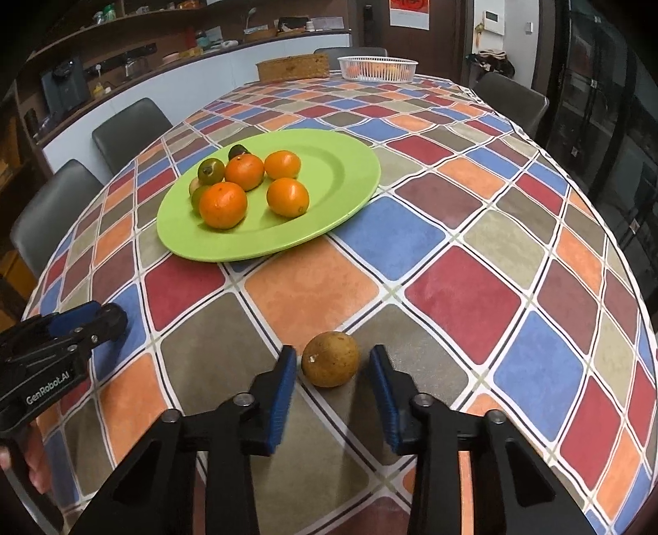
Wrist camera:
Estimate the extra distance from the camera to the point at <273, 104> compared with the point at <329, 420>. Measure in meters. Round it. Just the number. 0.34
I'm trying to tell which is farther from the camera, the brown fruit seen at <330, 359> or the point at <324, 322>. point at <324, 322>
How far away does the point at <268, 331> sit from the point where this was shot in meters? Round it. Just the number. 0.14
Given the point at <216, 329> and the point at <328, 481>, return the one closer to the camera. point at <328, 481>
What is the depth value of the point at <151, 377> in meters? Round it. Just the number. 0.13
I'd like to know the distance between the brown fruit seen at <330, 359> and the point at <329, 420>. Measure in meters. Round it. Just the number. 0.03
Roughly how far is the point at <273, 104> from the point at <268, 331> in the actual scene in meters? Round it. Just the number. 0.53
